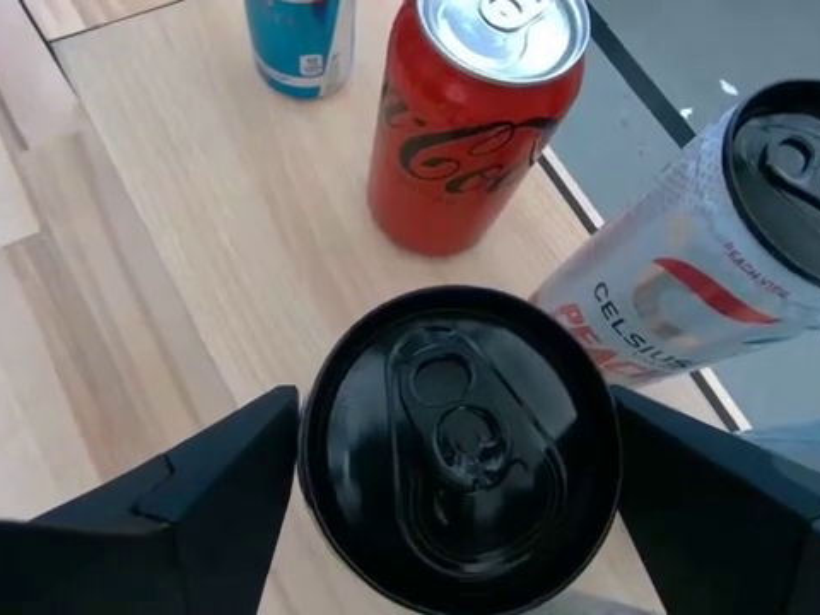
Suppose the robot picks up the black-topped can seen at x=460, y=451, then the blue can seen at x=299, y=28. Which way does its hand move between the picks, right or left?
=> left
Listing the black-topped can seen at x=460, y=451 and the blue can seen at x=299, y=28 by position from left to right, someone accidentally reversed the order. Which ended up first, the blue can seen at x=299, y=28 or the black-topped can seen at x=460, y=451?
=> the black-topped can
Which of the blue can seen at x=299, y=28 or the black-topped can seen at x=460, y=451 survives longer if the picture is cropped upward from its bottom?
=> the blue can
